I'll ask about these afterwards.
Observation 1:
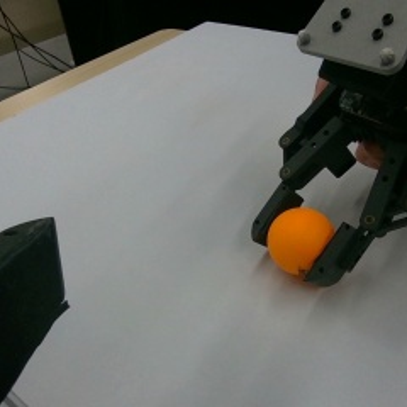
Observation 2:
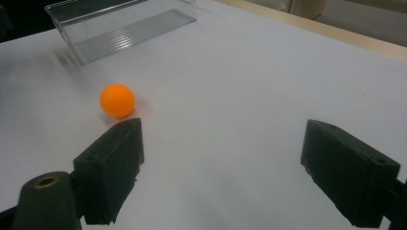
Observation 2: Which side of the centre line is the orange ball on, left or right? left
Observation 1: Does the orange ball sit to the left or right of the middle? right
